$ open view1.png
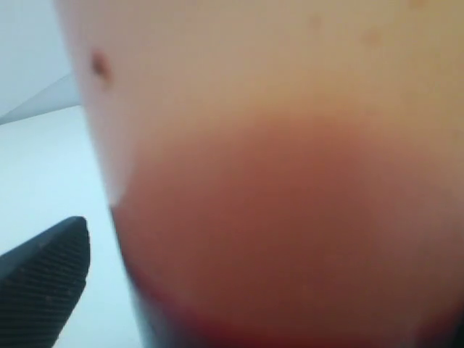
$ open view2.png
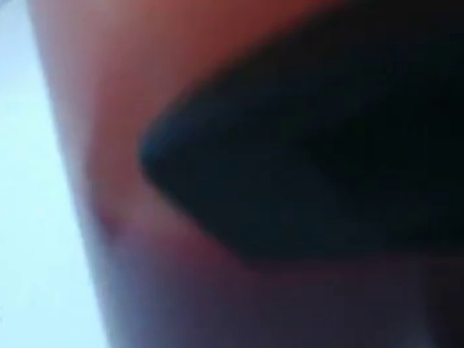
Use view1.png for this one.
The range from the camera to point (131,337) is 0.139 metres.
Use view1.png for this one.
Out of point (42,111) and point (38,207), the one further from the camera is point (42,111).
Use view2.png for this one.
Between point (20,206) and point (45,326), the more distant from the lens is point (20,206).
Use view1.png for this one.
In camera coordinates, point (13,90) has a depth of 0.306 metres.
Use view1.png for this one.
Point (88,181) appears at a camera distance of 0.235 metres.
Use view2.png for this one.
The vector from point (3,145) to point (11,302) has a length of 0.094 metres.
